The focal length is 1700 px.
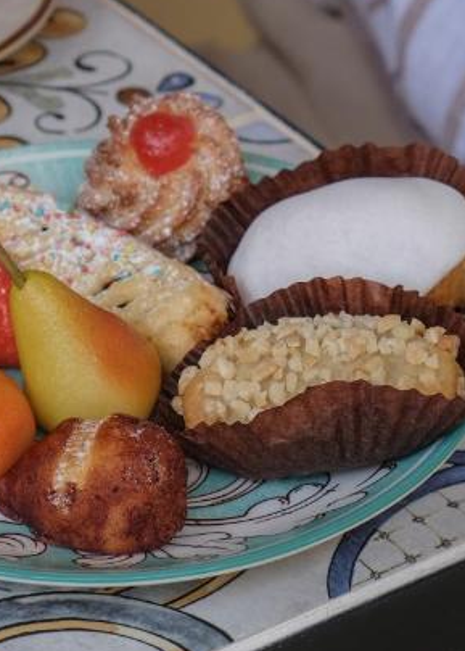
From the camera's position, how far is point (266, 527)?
552 millimetres

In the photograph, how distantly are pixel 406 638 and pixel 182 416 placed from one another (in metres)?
0.10

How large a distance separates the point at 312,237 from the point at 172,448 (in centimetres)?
12

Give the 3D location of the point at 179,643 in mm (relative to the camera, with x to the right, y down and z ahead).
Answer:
(-17, 98, 532)

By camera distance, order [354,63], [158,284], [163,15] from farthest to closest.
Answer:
[163,15]
[354,63]
[158,284]

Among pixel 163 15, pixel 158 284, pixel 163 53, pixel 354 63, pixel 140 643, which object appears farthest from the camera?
pixel 163 15

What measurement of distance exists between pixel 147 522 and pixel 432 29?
613 mm

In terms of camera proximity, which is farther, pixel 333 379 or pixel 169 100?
pixel 169 100

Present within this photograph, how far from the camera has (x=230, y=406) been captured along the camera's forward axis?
1.84ft

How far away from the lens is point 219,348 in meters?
0.58

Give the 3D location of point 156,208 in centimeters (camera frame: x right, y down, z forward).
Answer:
(-3, -5, 68)

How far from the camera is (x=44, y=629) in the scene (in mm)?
540

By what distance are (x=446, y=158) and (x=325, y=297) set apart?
98mm

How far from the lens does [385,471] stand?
22.4 inches

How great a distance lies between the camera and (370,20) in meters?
1.18

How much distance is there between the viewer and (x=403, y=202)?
635mm

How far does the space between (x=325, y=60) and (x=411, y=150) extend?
20.8 inches

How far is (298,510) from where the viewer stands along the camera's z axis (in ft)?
1.84

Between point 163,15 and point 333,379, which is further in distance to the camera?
point 163,15

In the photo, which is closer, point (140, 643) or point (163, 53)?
point (140, 643)

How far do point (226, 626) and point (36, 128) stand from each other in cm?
35

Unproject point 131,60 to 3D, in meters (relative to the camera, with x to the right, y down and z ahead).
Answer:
(-0.05, -0.14, 0.87)

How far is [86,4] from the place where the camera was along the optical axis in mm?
920
